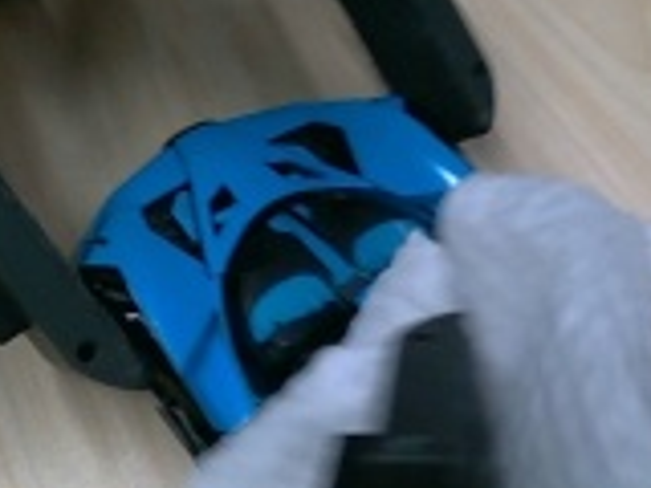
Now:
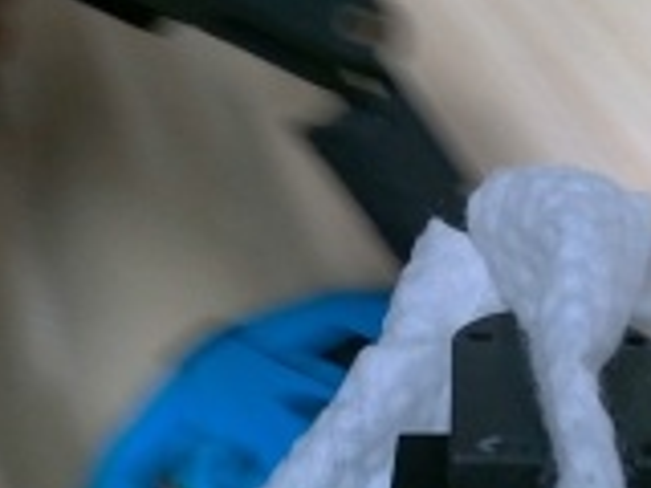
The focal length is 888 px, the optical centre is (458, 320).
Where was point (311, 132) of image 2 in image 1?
moved
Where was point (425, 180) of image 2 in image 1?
moved
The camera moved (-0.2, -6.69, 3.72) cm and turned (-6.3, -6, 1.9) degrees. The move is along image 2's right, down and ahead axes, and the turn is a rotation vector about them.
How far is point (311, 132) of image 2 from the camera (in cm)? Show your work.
In image 1: it moved, so can't triangulate
Depth by eye ≈ 12.7 cm
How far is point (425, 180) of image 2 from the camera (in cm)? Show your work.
In image 1: it moved, so can't triangulate
Depth by eye ≈ 12.5 cm
